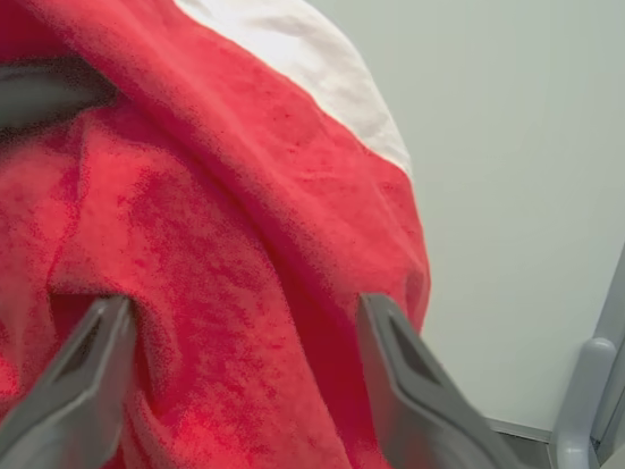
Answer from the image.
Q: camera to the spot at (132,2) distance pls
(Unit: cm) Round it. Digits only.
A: 12
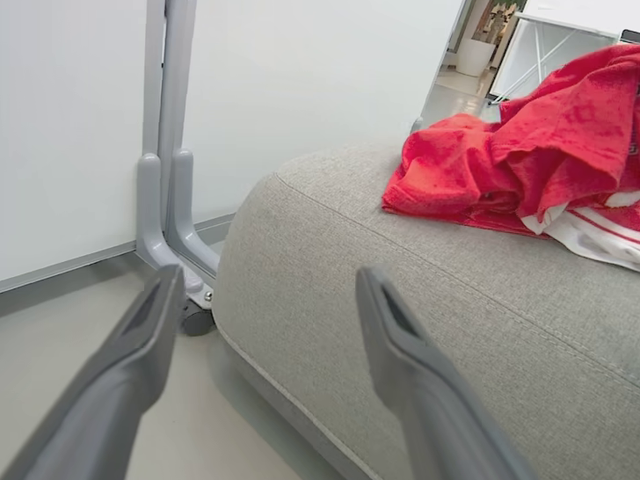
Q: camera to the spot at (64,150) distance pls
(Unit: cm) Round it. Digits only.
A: 55
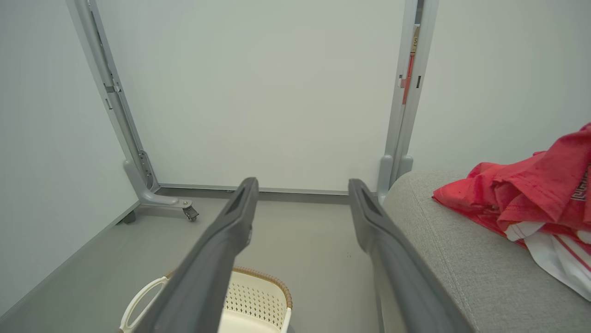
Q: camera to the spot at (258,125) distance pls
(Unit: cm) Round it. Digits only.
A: 81
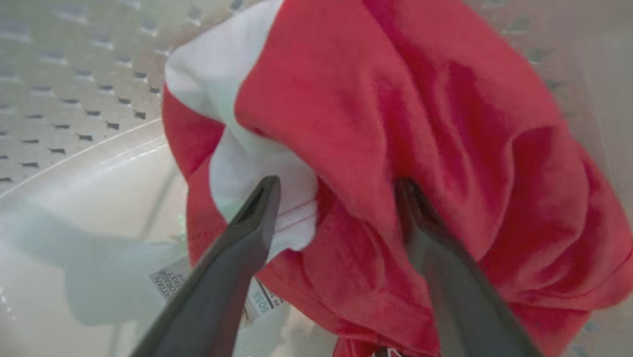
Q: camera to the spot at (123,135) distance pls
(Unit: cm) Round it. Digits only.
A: 15
